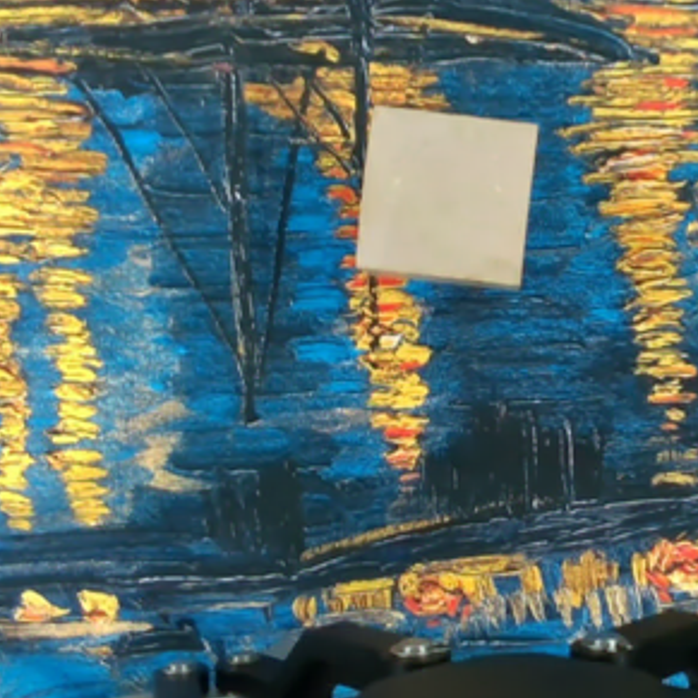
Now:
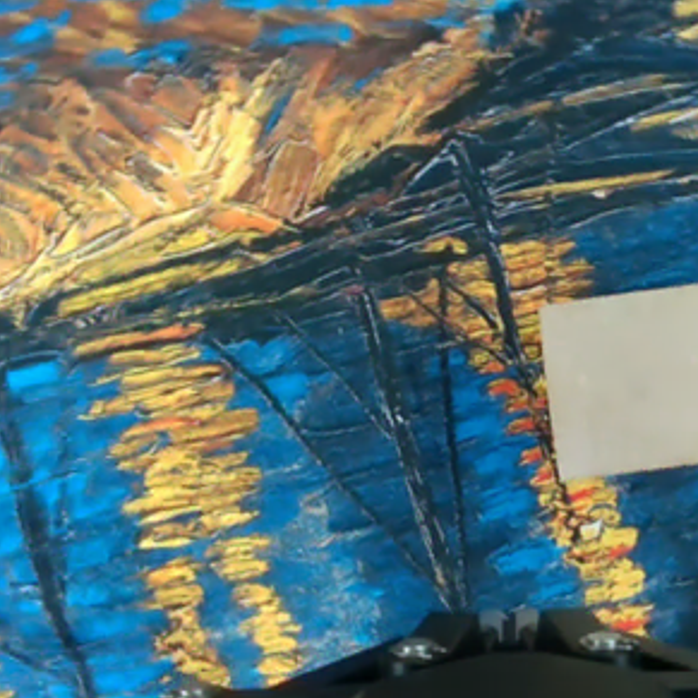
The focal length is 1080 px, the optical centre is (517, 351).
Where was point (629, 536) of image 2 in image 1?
[423, 354]
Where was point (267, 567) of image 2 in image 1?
[84, 302]
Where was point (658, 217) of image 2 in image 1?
[519, 74]
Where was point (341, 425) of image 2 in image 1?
[182, 190]
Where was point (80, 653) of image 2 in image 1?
out of view
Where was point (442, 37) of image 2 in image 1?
out of view
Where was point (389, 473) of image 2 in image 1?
[217, 244]
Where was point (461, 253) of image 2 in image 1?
[332, 60]
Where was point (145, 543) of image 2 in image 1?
out of view
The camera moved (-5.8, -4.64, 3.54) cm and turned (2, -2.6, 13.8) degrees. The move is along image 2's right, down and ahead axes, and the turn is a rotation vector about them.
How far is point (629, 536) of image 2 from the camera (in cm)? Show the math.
Same point in image 1: (423, 354)
Lens distortion: small
Corrected for the turn = (423, 354) rotated by (-2, 2.6, -13.8) degrees = (480, 408)
Disparity in x = 480 - 629 = -149 px
Pixels from centre = 480 - 517 = -37 px
Depth = (focal length * move right - pixels from centre * move ahead) / disparity = (1080 * (-5.8) - (-37) * 3.54) / (-149) = (-6264 - (-130.98)) / (-149) = -6133.02 / (-149) = 41.2 cm
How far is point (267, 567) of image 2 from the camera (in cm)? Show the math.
Same point in image 1: (84, 302)
Lens distortion: small
Corrected for the turn = (84, 302) rotated by (-2, 2.6, -13.8) degrees = (144, 437)
Disparity in y = 437 - 567 = -130 px
Pixels from centre = 437 - 351 = 86 px
Depth = (focal length * move down - pixels from centre * move ahead) / disparity = (1080 * (-4.64) - 86 * 3.54) / (-130) = (-5011.2 - 304.44) / (-130) = -5315.64 / (-130) = 40.9 cm
